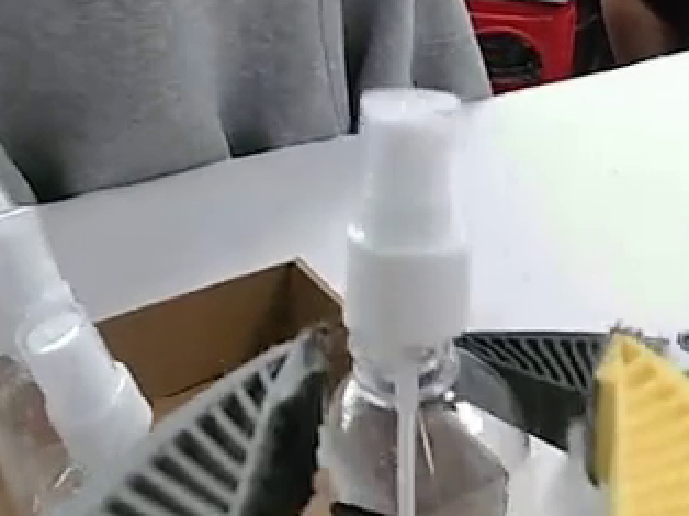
point (437, 25) depth (from camera): 65.8 cm.
camera range to point (246, 198): 62.5 cm.
distance from camera to point (165, 258): 57.4 cm.
range to point (505, 218): 59.0 cm.
point (303, 233) observed depth: 58.7 cm.
point (255, 34) observed depth: 62.9 cm.
point (602, 227) distance from viewpoint: 58.2 cm.
